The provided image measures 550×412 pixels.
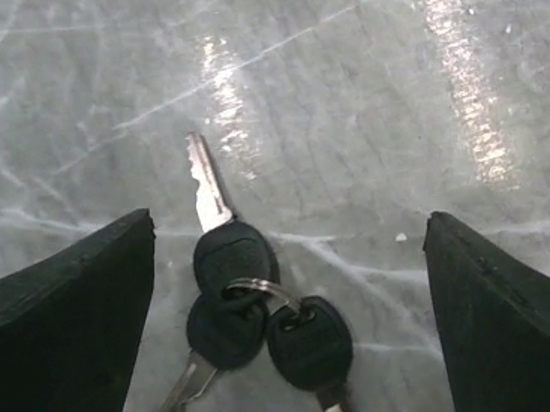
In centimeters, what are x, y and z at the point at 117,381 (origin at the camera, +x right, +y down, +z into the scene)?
(-3.0, 3.3, 11.8)

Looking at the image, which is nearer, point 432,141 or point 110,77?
point 432,141

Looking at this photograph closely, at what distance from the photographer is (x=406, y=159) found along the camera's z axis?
16.2 centimetres

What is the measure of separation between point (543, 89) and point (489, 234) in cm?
4.2

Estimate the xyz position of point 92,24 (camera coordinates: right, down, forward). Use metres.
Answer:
(-0.060, -0.060, 0.193)

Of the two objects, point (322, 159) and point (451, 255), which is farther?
point (322, 159)

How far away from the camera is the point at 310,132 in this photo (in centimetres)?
17.0

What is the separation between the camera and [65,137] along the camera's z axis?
195 millimetres

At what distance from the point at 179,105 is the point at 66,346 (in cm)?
10.3

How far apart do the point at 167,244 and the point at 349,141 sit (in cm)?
6.4

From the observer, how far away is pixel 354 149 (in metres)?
0.167

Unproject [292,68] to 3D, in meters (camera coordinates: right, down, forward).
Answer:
(0.005, -0.041, 0.173)

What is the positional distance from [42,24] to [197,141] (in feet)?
0.235

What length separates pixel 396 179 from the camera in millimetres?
163

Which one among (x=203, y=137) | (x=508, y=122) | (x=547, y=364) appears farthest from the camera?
(x=203, y=137)

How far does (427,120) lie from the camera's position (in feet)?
0.527

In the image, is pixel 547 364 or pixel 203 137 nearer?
pixel 547 364

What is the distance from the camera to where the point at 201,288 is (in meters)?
0.170

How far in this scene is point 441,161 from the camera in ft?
0.523

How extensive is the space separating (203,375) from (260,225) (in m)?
0.046

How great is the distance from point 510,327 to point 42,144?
164 mm

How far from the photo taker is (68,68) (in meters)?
0.196

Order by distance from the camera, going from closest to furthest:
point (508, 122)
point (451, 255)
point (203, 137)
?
1. point (451, 255)
2. point (508, 122)
3. point (203, 137)
